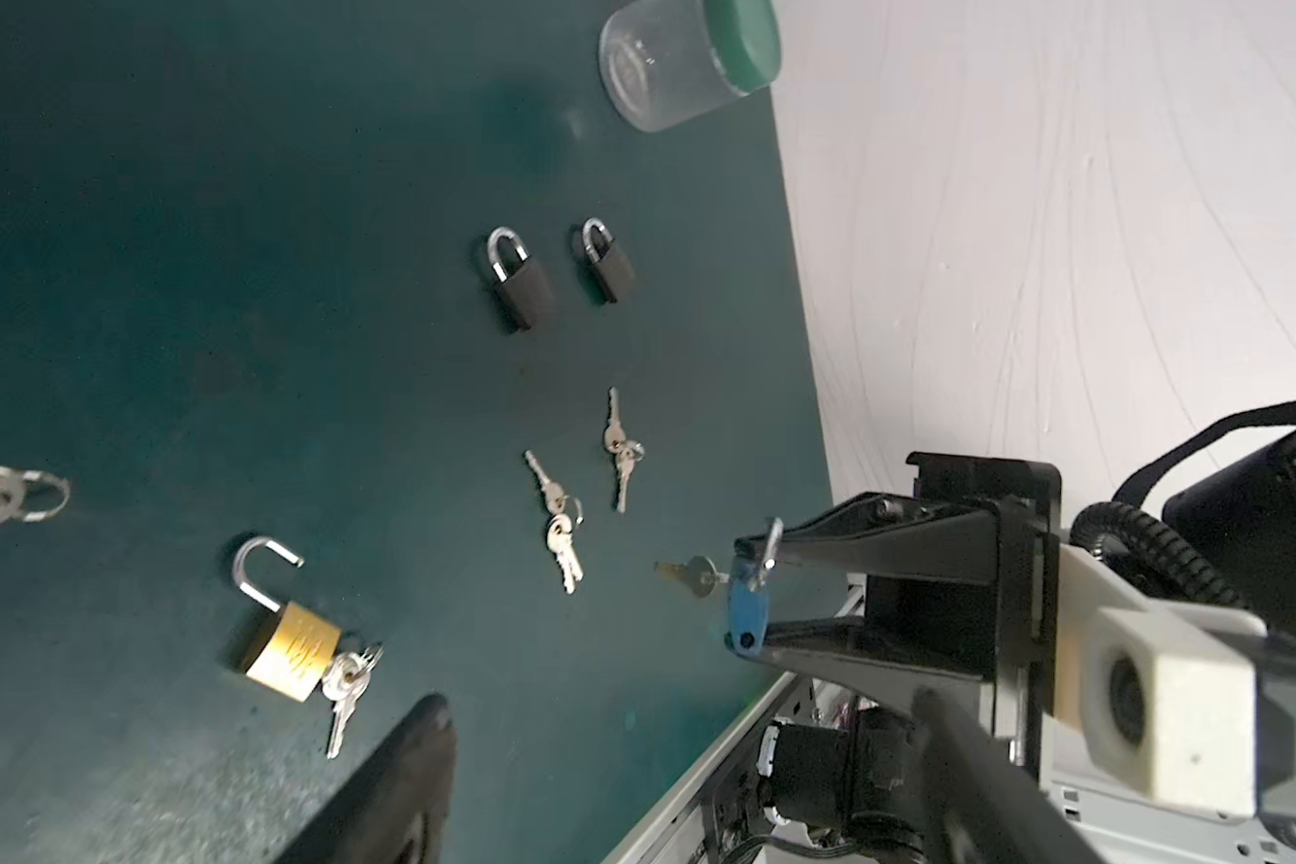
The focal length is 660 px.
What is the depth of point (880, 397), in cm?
78.4
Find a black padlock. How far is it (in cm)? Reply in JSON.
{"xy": [521, 285], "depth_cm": 35.6}
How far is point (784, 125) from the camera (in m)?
0.841
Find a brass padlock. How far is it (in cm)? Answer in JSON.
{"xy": [294, 645], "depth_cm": 23.1}
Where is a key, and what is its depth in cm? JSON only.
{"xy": [560, 540], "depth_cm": 36.4}
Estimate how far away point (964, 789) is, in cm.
8.2
